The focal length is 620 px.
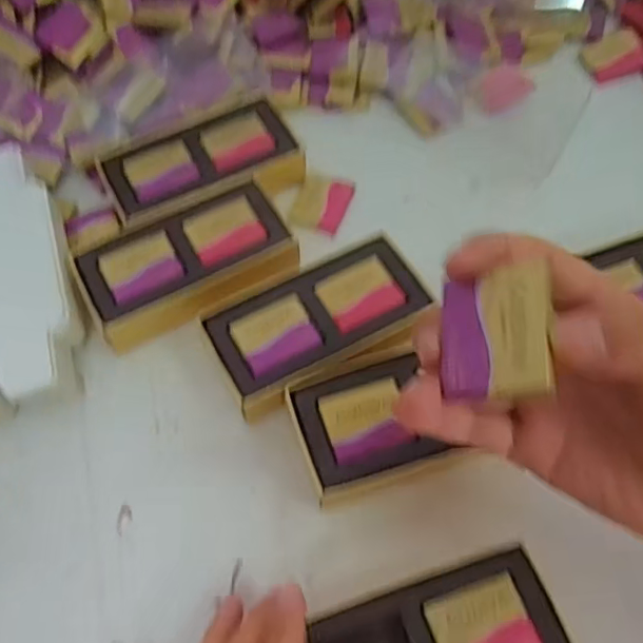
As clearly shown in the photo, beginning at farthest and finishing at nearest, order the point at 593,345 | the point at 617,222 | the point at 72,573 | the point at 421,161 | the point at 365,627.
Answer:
the point at 421,161 > the point at 617,222 > the point at 72,573 > the point at 365,627 > the point at 593,345

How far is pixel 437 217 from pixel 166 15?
0.778 ft

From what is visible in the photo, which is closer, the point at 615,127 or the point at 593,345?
the point at 593,345

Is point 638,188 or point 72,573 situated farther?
point 638,188

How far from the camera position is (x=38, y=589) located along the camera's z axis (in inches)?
11.20

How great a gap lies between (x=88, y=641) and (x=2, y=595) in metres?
0.047

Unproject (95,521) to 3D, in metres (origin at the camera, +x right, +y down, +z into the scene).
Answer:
(-0.109, 0.096, 0.298)

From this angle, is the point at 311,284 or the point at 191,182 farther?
the point at 191,182

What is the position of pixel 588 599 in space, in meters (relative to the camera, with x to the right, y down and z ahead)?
(0.118, 0.123, 0.273)

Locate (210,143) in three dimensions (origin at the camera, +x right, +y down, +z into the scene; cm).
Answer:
(-6.8, -10.8, 37.6)

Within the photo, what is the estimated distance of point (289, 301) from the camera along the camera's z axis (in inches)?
12.77

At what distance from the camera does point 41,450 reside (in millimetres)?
313

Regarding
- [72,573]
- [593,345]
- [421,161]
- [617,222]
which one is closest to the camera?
[593,345]

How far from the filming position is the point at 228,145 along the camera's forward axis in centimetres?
37.5

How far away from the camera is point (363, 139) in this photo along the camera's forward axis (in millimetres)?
413

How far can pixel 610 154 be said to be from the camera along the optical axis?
401 millimetres

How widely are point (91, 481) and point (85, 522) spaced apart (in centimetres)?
2.0

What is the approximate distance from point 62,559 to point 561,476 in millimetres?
226

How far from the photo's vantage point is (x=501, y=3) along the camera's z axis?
0.458 metres

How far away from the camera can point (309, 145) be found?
407 mm

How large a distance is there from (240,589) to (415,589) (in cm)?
8.2

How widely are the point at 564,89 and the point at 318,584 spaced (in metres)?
0.360

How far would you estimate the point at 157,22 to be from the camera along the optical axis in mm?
429
